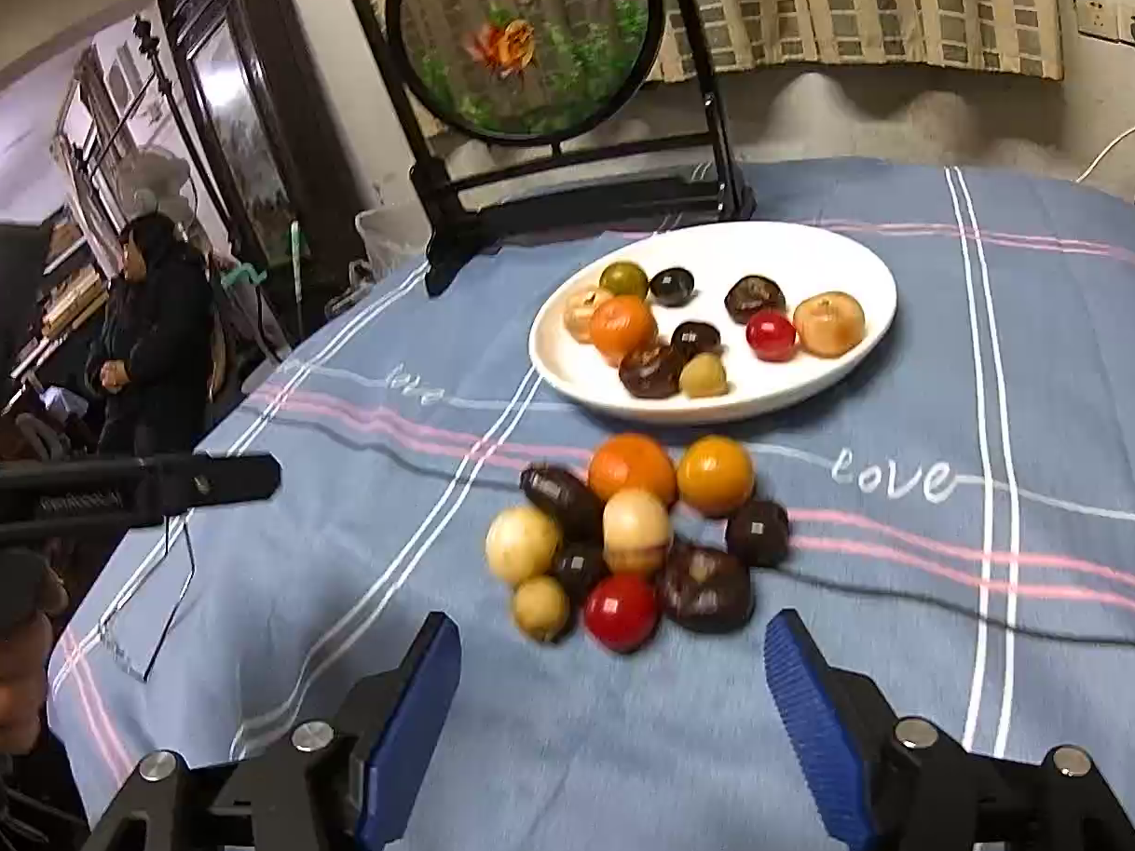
(1) Would the glossy red tomato at (621, 613) go between two walls 2 centimeters apart?
Options: Yes | No
Solution: No
(2) I'd like the distance from the camera to the glossy red tomato at (621, 613).
Options: 23 centimeters | 9 centimeters | 6 centimeters | 15 centimeters
Solution: 23 centimeters
(3) What's the camera depth reading for the white plate?
Options: 24 centimeters | 71 centimeters | 14 centimeters | 41 centimeters
Solution: 41 centimeters
